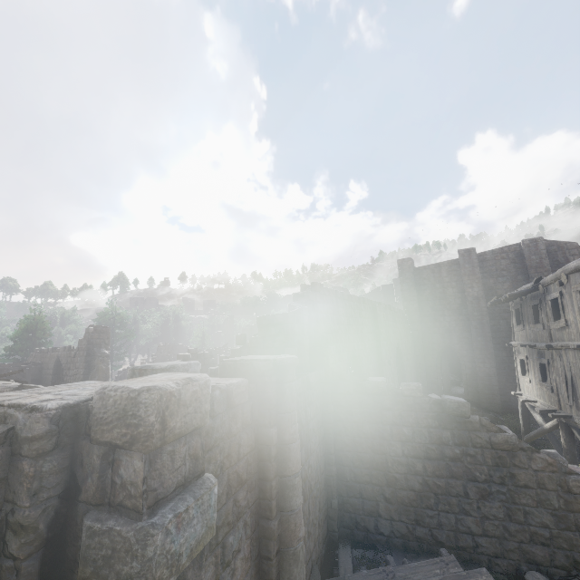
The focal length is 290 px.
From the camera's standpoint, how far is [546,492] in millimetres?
8133

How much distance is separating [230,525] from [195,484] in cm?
309

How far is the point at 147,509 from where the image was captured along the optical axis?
2.12m

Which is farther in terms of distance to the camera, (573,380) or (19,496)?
(573,380)

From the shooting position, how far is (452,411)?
30.0 feet

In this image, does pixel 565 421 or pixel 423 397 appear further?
pixel 565 421

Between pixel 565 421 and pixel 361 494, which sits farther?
pixel 565 421

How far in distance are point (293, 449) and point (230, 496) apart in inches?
65.6

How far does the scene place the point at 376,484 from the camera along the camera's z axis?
31.6 feet

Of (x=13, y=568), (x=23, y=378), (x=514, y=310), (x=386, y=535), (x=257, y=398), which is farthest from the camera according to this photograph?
(x=23, y=378)

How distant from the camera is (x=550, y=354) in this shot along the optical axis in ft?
41.8

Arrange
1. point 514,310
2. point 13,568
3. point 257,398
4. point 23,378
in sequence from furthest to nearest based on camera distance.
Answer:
point 23,378, point 514,310, point 257,398, point 13,568

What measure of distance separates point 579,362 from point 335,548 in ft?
35.7

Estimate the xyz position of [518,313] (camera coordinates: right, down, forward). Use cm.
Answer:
(1299, 131, 1647)

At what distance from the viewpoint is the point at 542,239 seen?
21609mm

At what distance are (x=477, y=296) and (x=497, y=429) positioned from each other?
1746cm

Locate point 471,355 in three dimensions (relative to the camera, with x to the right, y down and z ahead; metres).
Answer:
(14.65, 5.30, 23.38)

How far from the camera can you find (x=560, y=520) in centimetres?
794

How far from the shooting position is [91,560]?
82.0 inches

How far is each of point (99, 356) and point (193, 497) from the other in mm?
18745

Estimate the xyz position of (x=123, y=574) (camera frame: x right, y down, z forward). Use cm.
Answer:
(-113, 192, 196)

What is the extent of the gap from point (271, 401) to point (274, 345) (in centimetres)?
358

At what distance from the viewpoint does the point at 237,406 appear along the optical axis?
17.5 ft
